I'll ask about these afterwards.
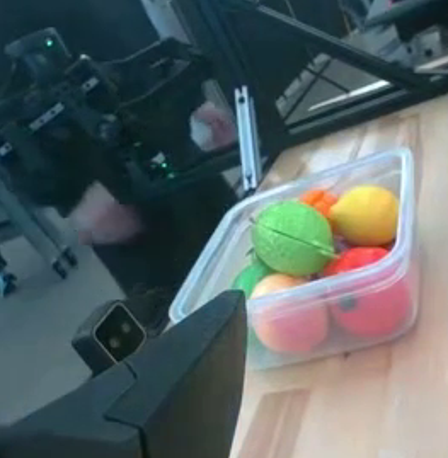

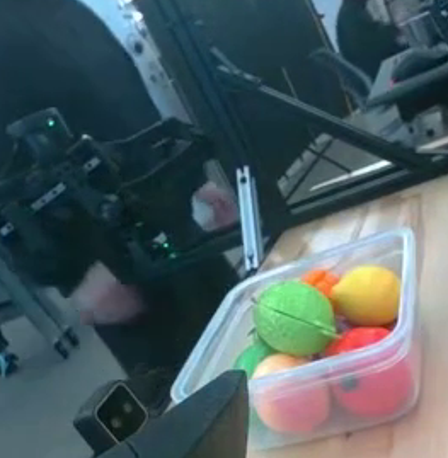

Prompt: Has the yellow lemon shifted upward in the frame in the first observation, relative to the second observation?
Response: yes

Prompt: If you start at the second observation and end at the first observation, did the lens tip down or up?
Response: down

